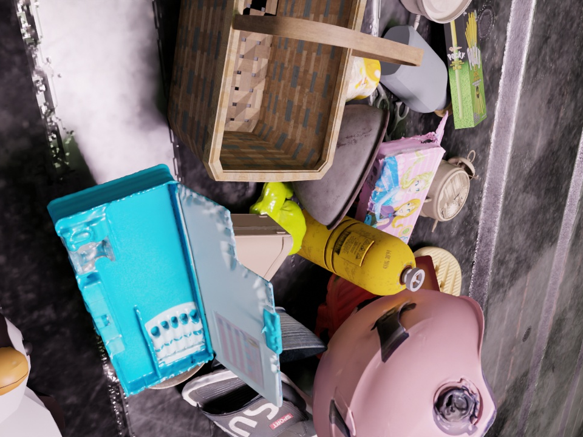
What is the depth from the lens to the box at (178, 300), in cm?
46.5
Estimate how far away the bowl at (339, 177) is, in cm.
60.9
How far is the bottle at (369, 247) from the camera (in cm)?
64.8
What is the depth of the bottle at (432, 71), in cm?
71.9
